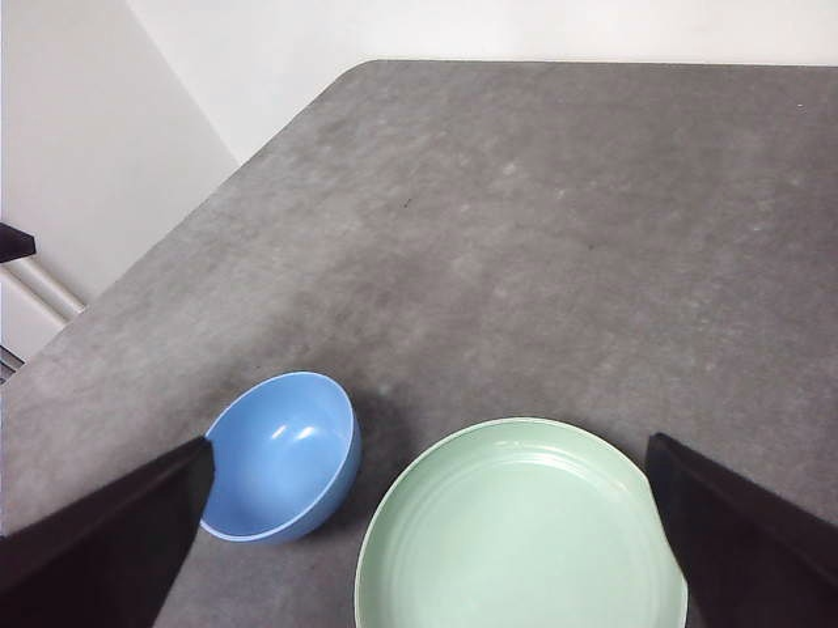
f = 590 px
Relative to the blue bowl at pixel (x=282, y=455), is steering to the left a move toward or away from it?
=> Toward.
Suppose the image is mirrored so that its left and right trade places. Is the blue bowl at pixel (x=282, y=455) then on the right or left side?
=> Right.
